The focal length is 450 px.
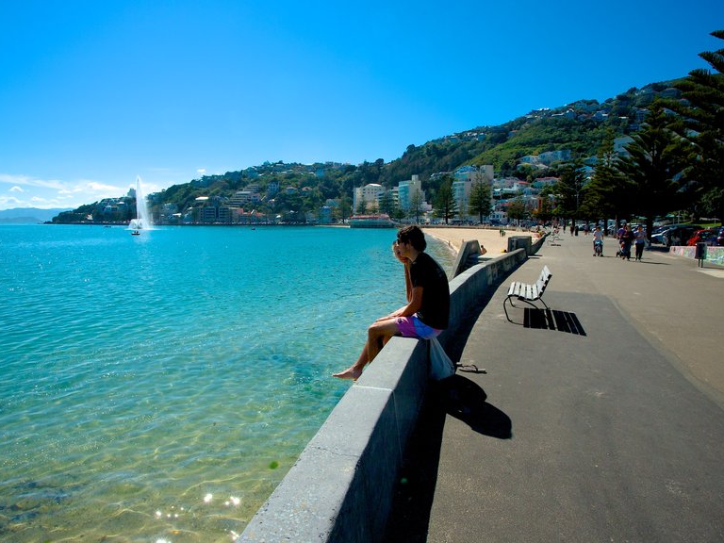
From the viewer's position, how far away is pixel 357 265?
2772 centimetres

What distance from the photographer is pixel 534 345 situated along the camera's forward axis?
18.4 feet

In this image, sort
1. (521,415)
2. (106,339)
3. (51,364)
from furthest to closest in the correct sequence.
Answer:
(106,339) → (51,364) → (521,415)

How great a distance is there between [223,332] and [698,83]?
16307mm

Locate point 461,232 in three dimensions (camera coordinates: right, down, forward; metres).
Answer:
(16.60, -6.58, 77.75)

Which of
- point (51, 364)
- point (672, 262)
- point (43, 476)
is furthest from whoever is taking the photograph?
point (672, 262)

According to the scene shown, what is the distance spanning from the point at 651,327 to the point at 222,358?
6.87 metres

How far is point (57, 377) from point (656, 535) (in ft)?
26.9

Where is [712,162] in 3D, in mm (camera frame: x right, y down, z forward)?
(11156, -3480, 15234)

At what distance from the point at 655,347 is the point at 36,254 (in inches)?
2128

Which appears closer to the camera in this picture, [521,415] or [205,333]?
[521,415]

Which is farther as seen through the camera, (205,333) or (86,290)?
(86,290)

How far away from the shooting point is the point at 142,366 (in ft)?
25.5

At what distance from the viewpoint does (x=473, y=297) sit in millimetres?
8312

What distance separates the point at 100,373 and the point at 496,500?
7.11 m

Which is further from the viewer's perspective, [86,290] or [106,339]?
[86,290]

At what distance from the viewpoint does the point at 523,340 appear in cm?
582

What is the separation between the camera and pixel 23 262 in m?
34.2

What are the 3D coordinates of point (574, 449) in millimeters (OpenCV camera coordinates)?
(1396, 1175, 3089)

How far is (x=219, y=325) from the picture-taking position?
36.2ft

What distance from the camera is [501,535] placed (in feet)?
7.25

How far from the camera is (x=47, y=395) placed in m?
6.48

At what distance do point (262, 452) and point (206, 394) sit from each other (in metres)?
1.99
